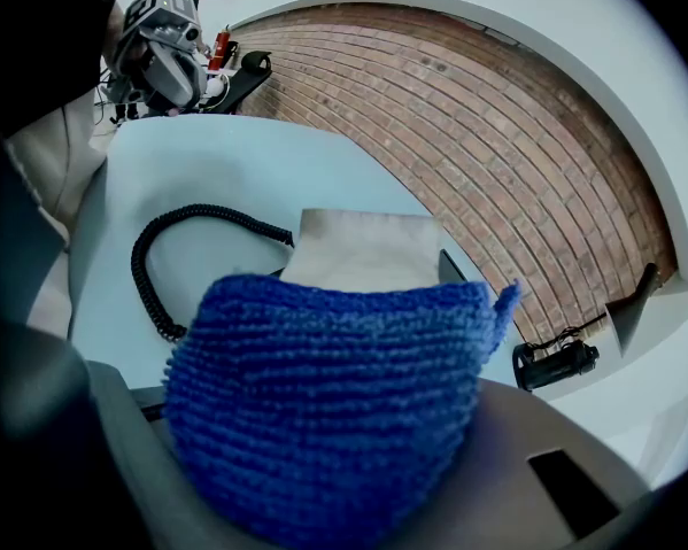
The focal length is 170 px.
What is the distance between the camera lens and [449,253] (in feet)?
1.43

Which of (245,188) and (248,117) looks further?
(248,117)

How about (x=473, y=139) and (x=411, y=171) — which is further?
(x=411, y=171)

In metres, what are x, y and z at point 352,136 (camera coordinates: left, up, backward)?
(-0.029, 0.621, -0.643)

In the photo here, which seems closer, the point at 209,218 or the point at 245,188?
the point at 209,218

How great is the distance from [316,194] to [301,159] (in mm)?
136

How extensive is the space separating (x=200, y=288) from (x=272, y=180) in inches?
8.16

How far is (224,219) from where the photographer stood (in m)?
0.18

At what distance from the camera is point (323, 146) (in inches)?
17.48

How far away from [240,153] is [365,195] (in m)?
0.28

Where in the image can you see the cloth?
(330, 432)

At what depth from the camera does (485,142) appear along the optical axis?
1.141ft

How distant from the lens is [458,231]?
510mm

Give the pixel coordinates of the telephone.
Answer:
(363,249)

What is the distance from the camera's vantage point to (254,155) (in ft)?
0.89

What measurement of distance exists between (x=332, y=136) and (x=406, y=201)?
400 millimetres

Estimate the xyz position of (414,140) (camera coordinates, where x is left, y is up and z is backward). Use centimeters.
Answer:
(-24.7, 48.0, -49.2)

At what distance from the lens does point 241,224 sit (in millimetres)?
179

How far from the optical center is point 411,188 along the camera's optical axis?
569 mm
